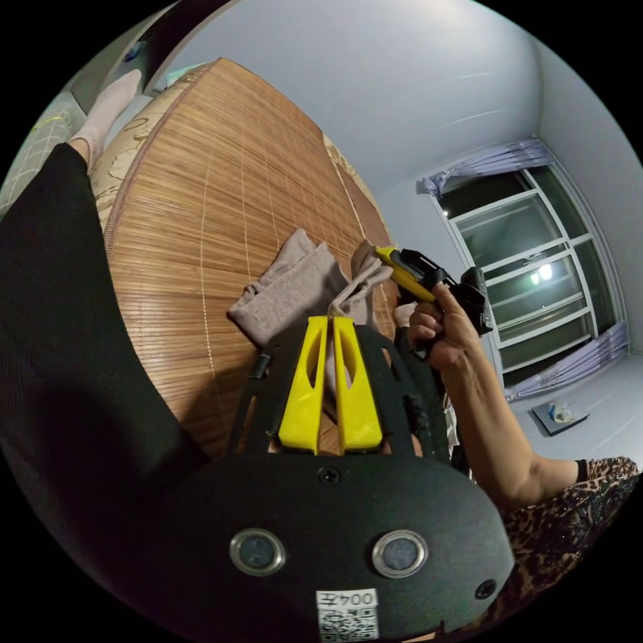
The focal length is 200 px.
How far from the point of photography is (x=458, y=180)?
6.551ft

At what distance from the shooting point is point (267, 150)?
0.46 meters

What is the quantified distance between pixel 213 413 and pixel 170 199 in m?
0.31

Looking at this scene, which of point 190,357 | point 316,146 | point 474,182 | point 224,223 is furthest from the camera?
point 474,182

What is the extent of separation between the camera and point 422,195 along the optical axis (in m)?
2.29

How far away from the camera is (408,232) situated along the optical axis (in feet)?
8.06

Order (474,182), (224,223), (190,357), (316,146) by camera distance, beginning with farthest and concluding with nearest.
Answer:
(474,182) > (316,146) > (224,223) > (190,357)

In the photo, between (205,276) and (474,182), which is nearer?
(205,276)

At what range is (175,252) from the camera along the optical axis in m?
0.21

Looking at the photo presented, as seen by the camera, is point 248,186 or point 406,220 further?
point 406,220

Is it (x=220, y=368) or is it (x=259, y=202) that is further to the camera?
(x=259, y=202)

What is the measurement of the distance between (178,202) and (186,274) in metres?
0.12

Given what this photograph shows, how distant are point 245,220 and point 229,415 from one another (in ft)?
1.08

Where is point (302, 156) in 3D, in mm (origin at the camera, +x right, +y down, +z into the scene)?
(-88, -680, 654)

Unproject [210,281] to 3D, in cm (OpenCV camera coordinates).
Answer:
(-15.7, -5.7, 25.3)

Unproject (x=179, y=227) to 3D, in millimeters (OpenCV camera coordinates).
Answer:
(-204, -133, 223)

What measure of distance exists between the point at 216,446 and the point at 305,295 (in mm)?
294

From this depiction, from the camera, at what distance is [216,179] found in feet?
0.95

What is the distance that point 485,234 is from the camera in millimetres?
1957

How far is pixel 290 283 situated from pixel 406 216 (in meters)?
2.84

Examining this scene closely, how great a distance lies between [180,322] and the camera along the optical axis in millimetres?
207

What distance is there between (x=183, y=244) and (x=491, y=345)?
9.609ft

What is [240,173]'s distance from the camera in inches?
13.69
